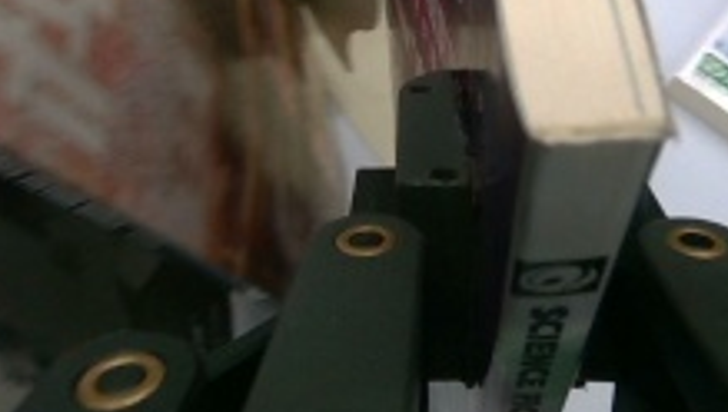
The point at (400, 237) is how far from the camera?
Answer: 0.079 meters
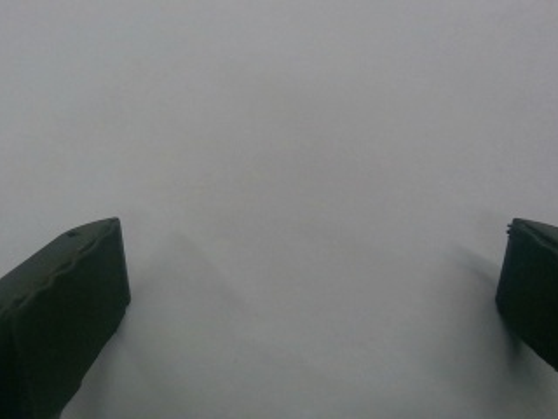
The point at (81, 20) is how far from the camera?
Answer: 0.143 meters
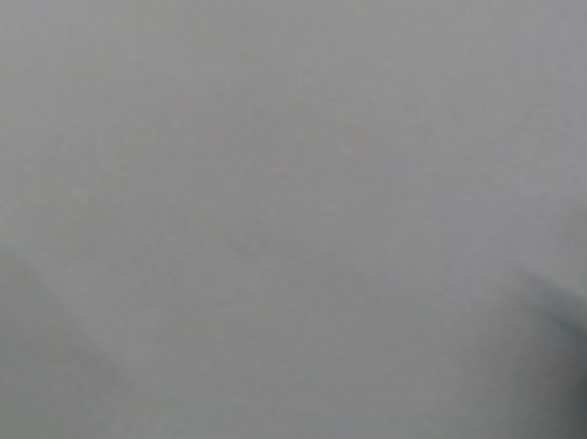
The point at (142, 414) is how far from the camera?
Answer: 0.092 meters
